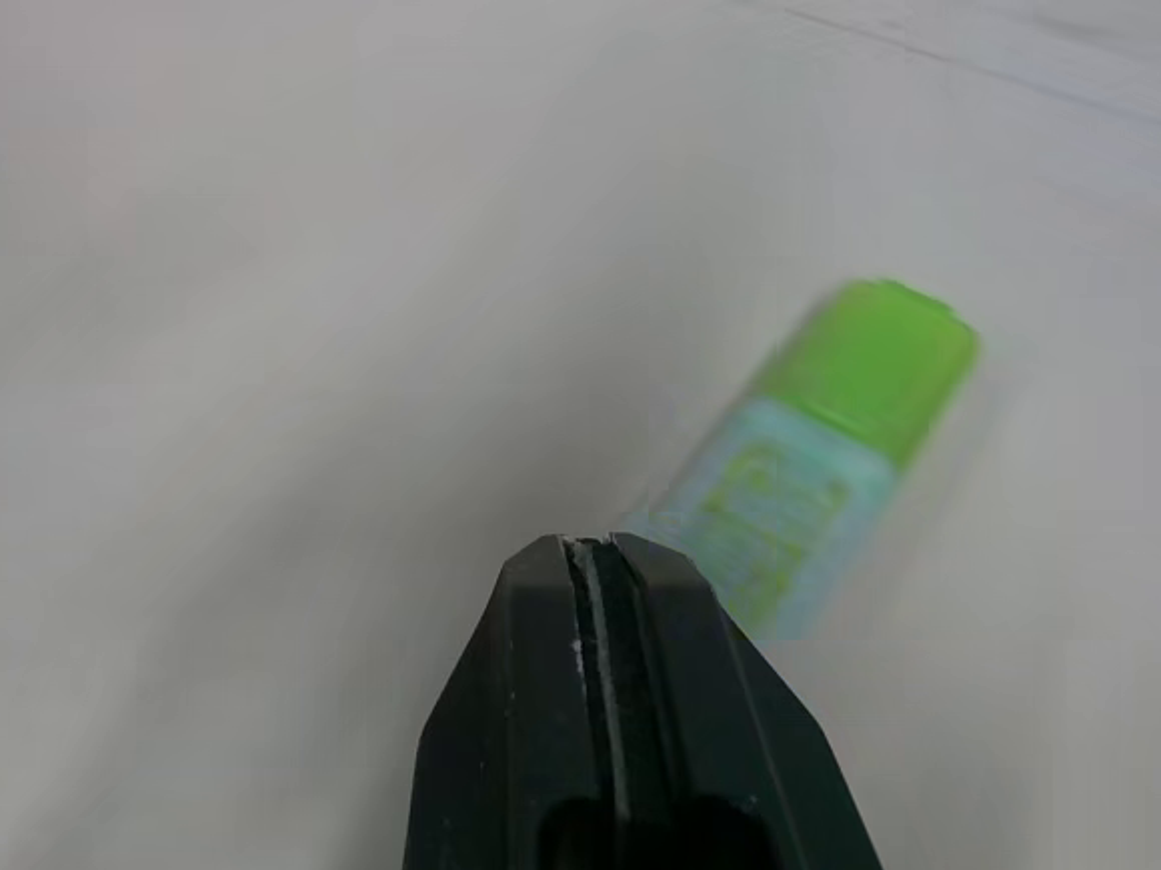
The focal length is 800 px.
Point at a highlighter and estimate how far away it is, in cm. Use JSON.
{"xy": [811, 451], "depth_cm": 12.3}
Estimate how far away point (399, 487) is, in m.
0.121
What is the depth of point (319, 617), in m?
0.110
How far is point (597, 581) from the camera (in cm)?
7.7
